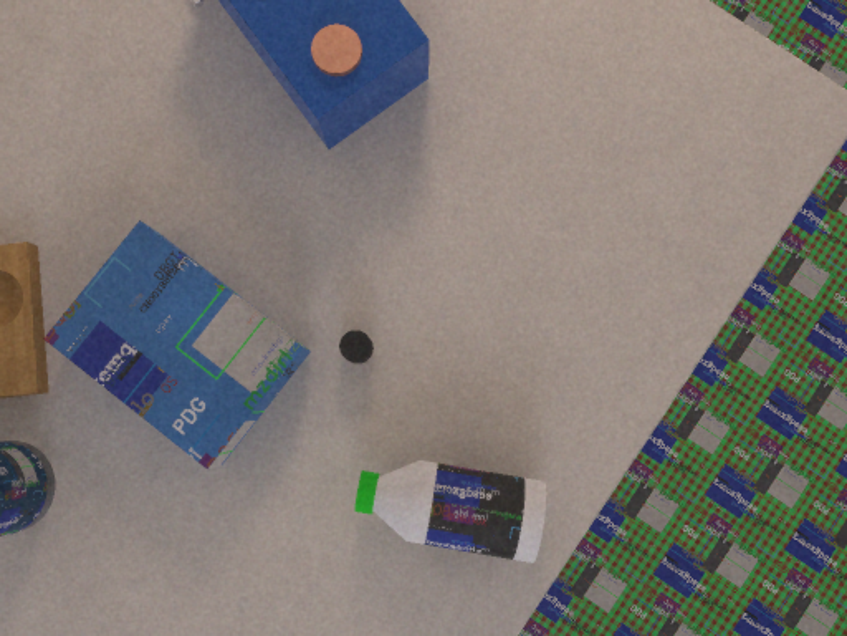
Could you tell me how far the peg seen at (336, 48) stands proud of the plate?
0.3 in

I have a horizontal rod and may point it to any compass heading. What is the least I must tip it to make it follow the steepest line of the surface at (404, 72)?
90°

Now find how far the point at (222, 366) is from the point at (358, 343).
3.9 in

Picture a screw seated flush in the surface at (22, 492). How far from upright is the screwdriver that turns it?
90°

